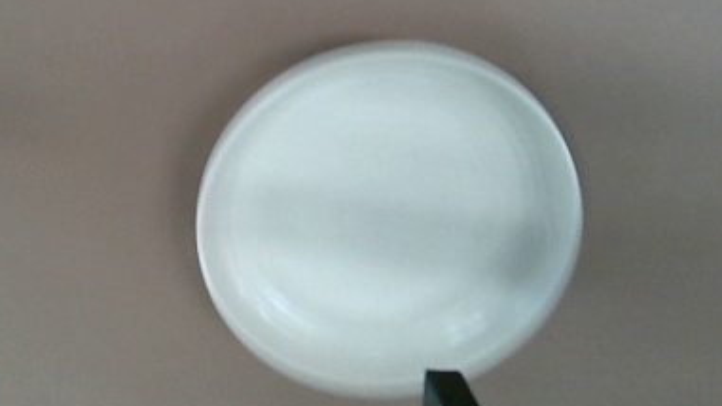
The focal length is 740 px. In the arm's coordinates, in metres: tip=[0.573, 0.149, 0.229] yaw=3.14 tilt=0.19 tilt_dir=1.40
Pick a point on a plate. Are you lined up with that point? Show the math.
Plate: pixel (391, 219)
Where the gripper would land: (248, 117)
Offset right in the picture: about 0.075 m
Offset up in the picture: about -0.065 m
Picture right, in the arm's axes = (cos(yaw), sin(yaw)) = (cos(3.14), sin(3.14)) = (-1.000, 0.002)
Picture up, in the arm's axes = (-sin(yaw), cos(yaw)) = (-0.002, -1.000)
Move = offset right * picture right + offset up * picture up = 0.075 * (-1.000, 0.002) + (-0.065) * (-0.002, -1.000) = (-0.075, 0.065) m
New position = tip + move = (0.573, 0.149) + (-0.075, 0.065) = (0.498, 0.214) m
Length of the move = sqrt((-0.075)^2 + 0.065^2) = 0.099 m
Lined up (within 0.02 m)? 0.099 >= 0.02, so no
